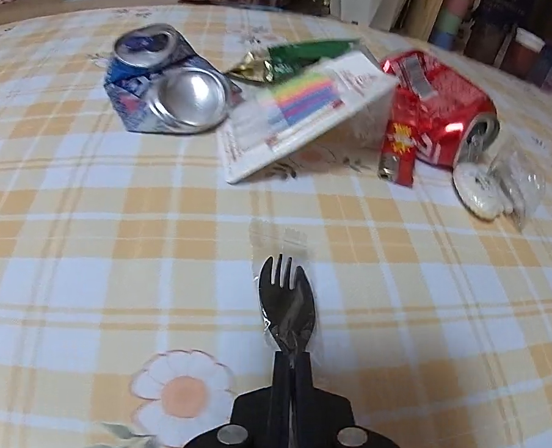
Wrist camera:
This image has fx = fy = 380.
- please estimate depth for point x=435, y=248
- The camera is 20.0 centimeters from point x=435, y=248.
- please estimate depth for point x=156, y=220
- The camera is 18.1 centimeters from point x=156, y=220.
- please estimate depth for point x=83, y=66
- The camera is 29.6 centimeters from point x=83, y=66.
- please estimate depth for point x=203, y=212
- The camera is 18.9 centimeters from point x=203, y=212.
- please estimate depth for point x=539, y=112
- The camera is 45.4 centimeters from point x=539, y=112.
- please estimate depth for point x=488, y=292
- The camera is 18.4 centimeters from point x=488, y=292.
